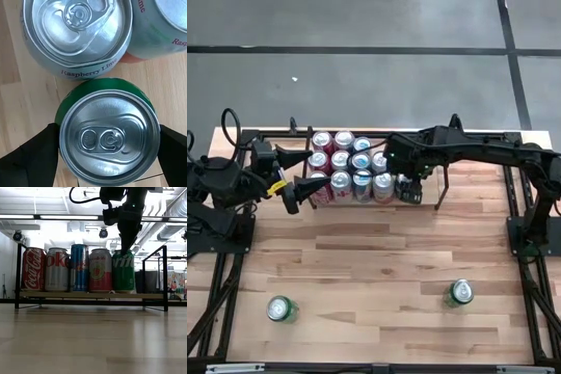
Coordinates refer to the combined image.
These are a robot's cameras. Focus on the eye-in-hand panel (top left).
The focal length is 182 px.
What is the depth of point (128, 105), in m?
0.095
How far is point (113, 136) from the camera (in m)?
0.096
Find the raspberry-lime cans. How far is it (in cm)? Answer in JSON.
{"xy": [75, 33], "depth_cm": 9.1}
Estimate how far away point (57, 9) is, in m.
0.089
